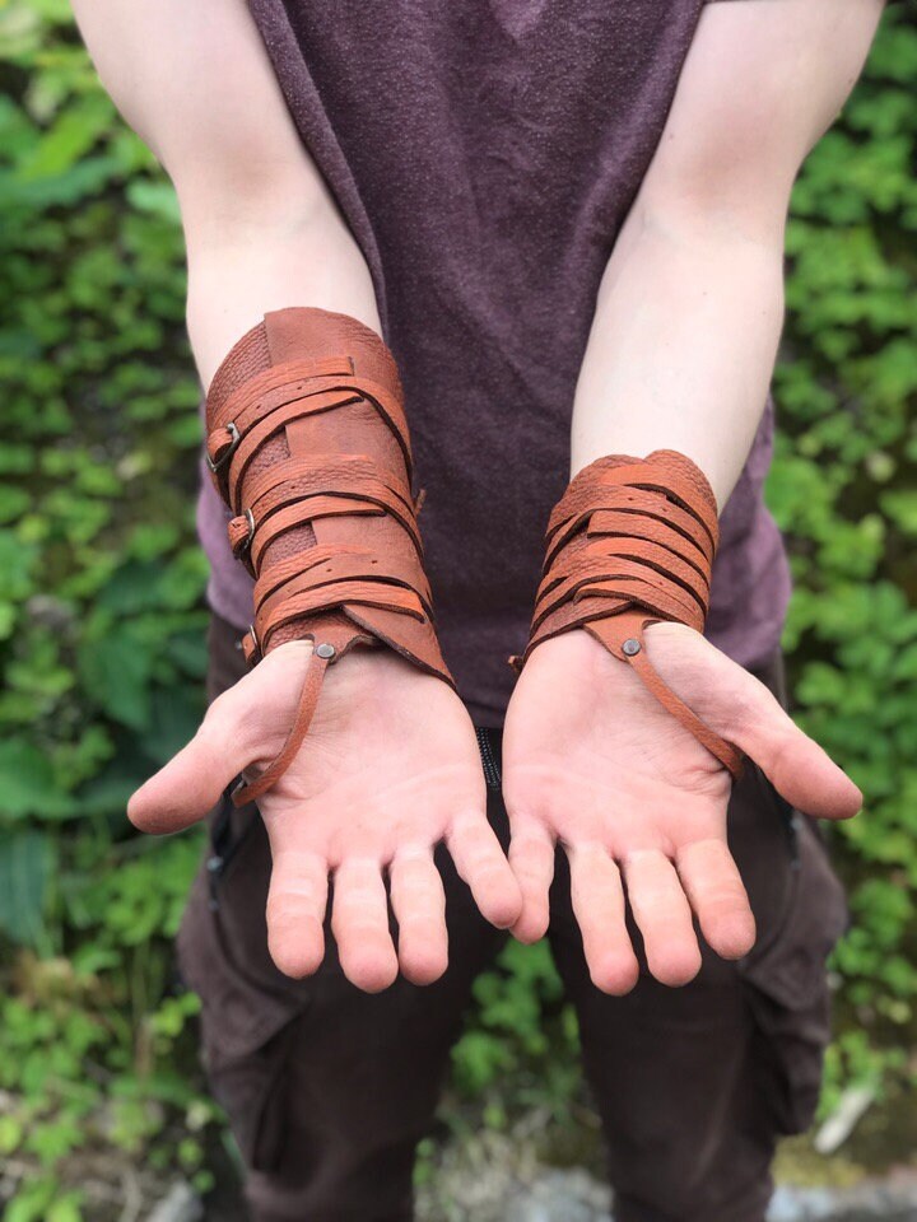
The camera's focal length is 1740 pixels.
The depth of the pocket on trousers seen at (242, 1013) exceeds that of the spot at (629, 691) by 13.3cm.
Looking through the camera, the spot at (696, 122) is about 83.9cm away.
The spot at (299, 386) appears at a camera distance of 83.7cm.
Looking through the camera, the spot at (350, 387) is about 83.8cm away.
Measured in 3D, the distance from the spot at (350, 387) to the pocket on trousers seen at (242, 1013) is 35.5cm.
